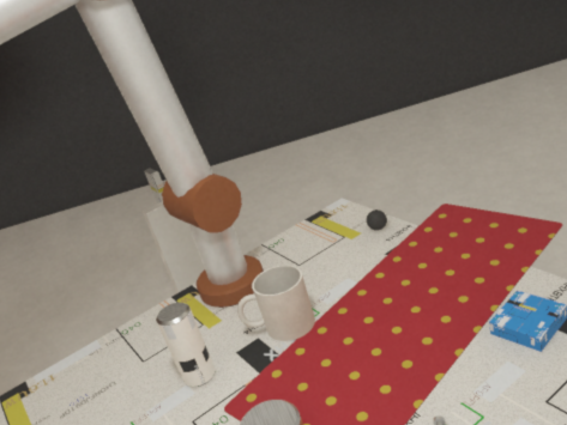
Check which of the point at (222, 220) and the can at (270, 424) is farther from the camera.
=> The point at (222, 220).
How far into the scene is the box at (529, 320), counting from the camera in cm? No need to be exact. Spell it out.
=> Eighty-two centimetres.
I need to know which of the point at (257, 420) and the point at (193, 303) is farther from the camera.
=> The point at (193, 303).
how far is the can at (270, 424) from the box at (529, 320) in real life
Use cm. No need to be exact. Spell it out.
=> Thirty-nine centimetres.
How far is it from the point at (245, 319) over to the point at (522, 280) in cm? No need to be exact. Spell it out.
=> Forty-six centimetres.
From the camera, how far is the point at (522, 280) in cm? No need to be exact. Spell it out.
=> Ninety-four centimetres.
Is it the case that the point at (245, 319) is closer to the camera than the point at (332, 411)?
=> No.
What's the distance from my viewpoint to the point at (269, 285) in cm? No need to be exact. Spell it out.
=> Ninety-nine centimetres.
